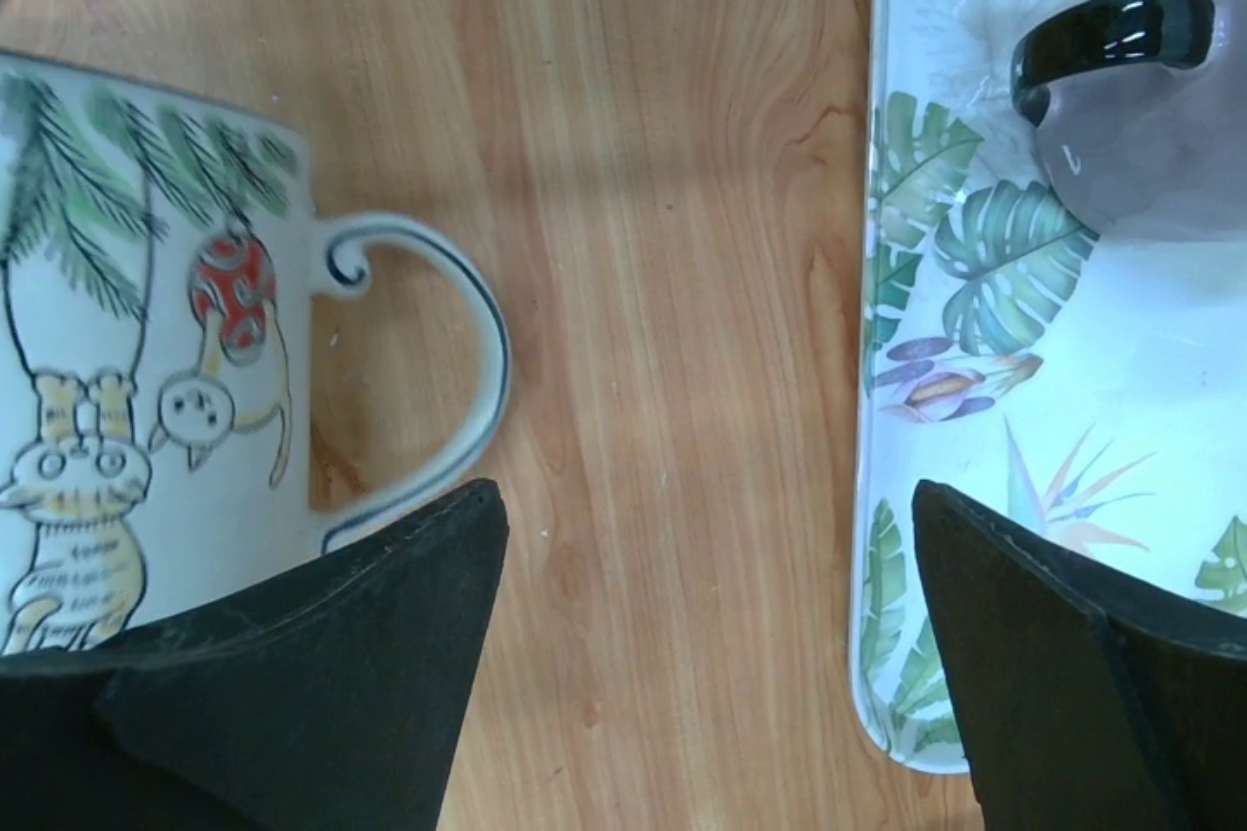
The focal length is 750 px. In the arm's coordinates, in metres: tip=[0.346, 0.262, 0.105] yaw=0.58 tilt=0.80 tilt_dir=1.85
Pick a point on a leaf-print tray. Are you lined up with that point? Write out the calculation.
Leaf-print tray: pixel (1117, 381)
Spot straight below the gripper: (617, 437)
Offset right in the picture ≈ 0.178 m
Offset up in the picture ≈ 0.014 m
Picture right, in the arm's axes = (cos(yaw), sin(yaw)) = (cos(0.58), sin(0.58)) = (0.836, 0.548)
Picture up, in the arm's axes = (-sin(yaw), cos(yaw)) = (-0.548, 0.836)
Move = offset right × picture right + offset up × picture up = 0.178 × (0.836, 0.548) + 0.014 × (-0.548, 0.836) = (0.141, 0.109) m
Goal = tip + move = (0.346, 0.262) + (0.141, 0.109) = (0.487, 0.371) m
Length of the move = √(0.141² + 0.109²) = 0.178 m
Lined up (within 0.02 m)? 0.178 ≥ 0.02, so no
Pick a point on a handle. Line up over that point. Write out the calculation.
Handle: pixel (368, 229)
Spot straight below the gripper: (617, 437)
Offset right in the picture ≈ -0.068 m
Offset up in the picture ≈ 0.062 m
Picture right, in the arm's axes = (cos(yaw), sin(yaw)) = (cos(0.58), sin(0.58)) = (0.836, 0.548)
Picture up, in the arm's axes = (-sin(yaw), cos(yaw)) = (-0.548, 0.836)
Move = offset right × picture right + offset up × picture up = -0.068 × (0.836, 0.548) + 0.062 × (-0.548, 0.836) = (-0.091, 0.015) m
Goal = tip + move = (0.346, 0.262) + (-0.091, 0.015) = (0.255, 0.277) m
Length of the move = √((-0.091)² + 0.015²) = 0.092 m
Already lined up (within 0.02 m)? 0.092 ≥ 0.02, so no
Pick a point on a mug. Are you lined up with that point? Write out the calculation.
Mug: pixel (123, 553)
Spot straight below the gripper: (617, 437)
Offset right in the picture ≈ -0.095 m
Offset up in the picture ≈ -0.001 m
Picture right, in the arm's axes = (cos(yaw), sin(yaw)) = (cos(0.58), sin(0.58)) = (0.836, 0.548)
Picture up, in the arm's axes = (-sin(yaw), cos(yaw)) = (-0.548, 0.836)
Move = offset right × picture right + offset up × picture up = -0.095 × (0.836, 0.548) + (-0.001) × (-0.548, 0.836) = (-0.079, -0.053) m
Goal = tip + move = (0.346, 0.262) + (-0.079, -0.053) = (0.267, 0.209) m
Length of the move = √((-0.079)² + (-0.053)²) = 0.095 m
Lined up (within 0.02 m)? 0.095 ≥ 0.02, so no
